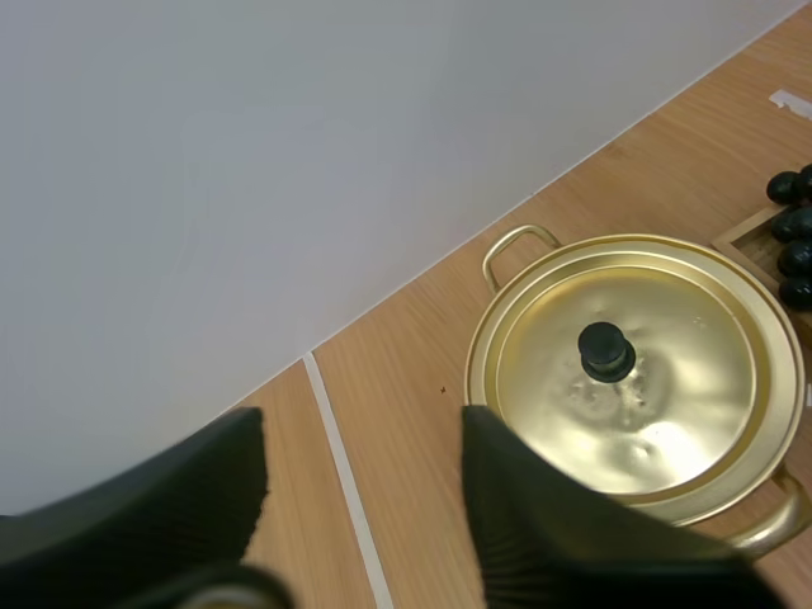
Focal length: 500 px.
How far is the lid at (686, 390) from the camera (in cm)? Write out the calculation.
True span ~ 16.9 cm
Edge pixels: (512, 280), (784, 453)
Span in pixels = sqrt((784 - 512)**2 + (453 - 280)**2) = 322 px
Distance from the camera = focal length * true span / span in pixels = 500 * 16.9 / 322 = 26.2 cm
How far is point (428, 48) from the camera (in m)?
0.322
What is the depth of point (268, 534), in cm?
41.0
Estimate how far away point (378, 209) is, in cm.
40.1
